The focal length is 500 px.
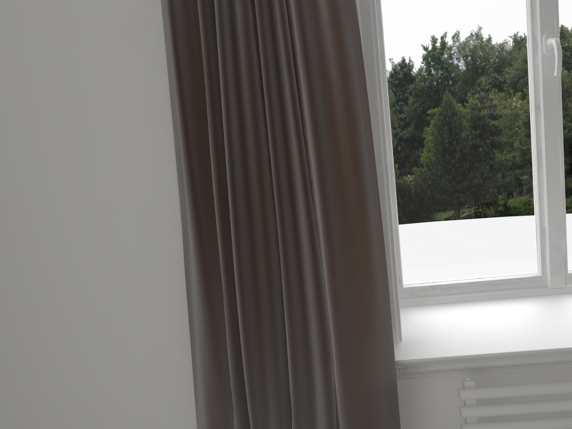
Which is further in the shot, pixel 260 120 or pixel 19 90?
pixel 19 90

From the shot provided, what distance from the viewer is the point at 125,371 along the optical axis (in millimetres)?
1404

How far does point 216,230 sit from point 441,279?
849 mm

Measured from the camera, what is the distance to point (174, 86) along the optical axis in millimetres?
1231

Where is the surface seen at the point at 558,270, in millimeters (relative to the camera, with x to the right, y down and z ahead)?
(890, 181, 1616)

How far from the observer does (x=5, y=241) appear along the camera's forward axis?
137cm

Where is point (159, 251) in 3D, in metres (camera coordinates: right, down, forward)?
(-0.35, 0.10, 1.35)

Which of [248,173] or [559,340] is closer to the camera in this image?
[248,173]

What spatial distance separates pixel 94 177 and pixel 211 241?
388mm

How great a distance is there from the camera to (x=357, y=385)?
1207 mm

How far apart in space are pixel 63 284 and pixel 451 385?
1105mm

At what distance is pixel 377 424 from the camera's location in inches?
48.1

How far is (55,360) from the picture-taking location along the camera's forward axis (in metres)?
1.41

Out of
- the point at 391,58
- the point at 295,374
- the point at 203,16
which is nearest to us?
the point at 203,16

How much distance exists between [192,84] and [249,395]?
2.54ft

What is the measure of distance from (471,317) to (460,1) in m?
0.98

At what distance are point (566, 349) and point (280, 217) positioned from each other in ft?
2.58

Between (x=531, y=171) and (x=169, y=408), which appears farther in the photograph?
(x=531, y=171)

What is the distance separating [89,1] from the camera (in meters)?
1.28

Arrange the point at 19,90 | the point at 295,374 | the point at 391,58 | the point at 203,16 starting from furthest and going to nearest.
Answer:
the point at 391,58 → the point at 19,90 → the point at 295,374 → the point at 203,16

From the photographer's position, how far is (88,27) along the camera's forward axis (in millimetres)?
1283

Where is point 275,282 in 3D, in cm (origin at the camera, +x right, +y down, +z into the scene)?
(-3, 17, 121)

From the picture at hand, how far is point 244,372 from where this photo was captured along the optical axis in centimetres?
123
